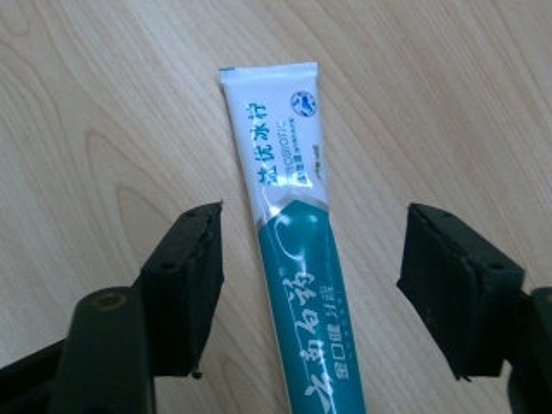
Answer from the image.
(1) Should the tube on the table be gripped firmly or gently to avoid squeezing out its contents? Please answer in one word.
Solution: Gently
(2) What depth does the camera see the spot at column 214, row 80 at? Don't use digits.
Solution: eighteen centimetres
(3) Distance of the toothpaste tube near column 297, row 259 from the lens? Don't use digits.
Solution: sixteen centimetres
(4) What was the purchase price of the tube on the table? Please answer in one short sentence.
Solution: The price of the tube cannot be determined from the photo.
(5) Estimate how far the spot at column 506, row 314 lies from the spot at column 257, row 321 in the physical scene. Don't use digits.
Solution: twelve centimetres
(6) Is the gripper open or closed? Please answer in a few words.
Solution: The gripper is open.
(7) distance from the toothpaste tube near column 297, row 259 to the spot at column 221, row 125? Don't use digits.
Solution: seven centimetres
